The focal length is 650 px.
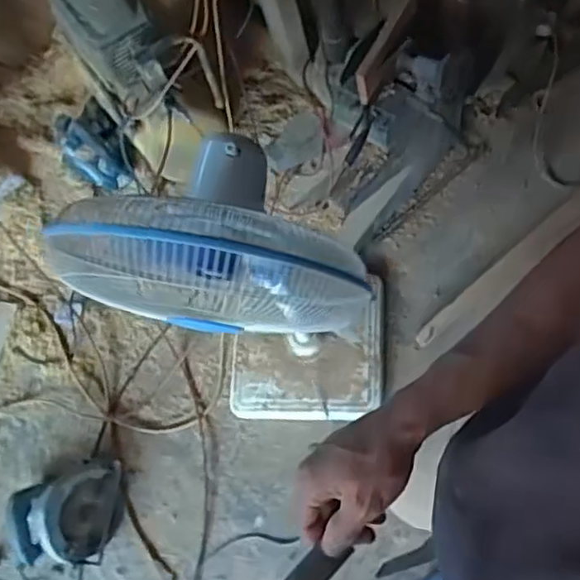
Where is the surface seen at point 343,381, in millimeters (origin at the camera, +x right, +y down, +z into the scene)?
(134, 227, 1579)

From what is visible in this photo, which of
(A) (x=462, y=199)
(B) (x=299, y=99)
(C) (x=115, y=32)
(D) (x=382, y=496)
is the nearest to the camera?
(D) (x=382, y=496)

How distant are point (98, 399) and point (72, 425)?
8.6 cm

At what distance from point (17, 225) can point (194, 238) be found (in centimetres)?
130.0

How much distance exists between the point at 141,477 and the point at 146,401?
185mm

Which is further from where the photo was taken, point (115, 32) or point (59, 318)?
point (59, 318)

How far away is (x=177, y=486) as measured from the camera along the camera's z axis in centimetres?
153.5

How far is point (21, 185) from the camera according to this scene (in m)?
1.87

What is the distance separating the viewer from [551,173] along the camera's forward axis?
5.356ft

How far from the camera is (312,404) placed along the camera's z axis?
152.7 cm

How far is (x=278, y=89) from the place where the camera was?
76.49 inches

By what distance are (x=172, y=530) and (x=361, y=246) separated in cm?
83.5

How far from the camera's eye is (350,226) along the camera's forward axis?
66.84 inches

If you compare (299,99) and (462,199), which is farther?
(299,99)

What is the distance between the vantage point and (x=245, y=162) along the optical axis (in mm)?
901

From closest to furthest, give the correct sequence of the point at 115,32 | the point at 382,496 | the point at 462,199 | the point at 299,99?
the point at 382,496
the point at 115,32
the point at 462,199
the point at 299,99

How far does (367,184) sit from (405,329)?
1.255 feet

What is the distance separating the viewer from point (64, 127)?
6.193 ft

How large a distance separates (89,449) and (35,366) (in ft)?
0.88

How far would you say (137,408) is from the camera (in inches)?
64.75

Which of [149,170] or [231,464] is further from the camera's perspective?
[149,170]

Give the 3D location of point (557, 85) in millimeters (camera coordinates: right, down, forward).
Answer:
(757, -578, 1794)

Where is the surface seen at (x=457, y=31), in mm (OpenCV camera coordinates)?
(447, -686, 1707)
